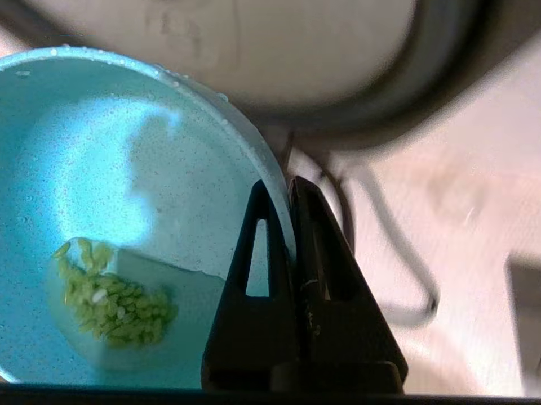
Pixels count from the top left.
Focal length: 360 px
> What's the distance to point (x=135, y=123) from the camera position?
13.3 cm
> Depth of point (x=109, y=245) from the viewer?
15.2 cm
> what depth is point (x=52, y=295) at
14.4 cm
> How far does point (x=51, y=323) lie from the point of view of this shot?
14.1 cm
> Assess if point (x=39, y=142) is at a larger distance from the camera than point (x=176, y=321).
Nope
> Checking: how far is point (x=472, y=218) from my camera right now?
50.7 cm
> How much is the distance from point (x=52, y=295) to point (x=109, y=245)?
2.9 cm
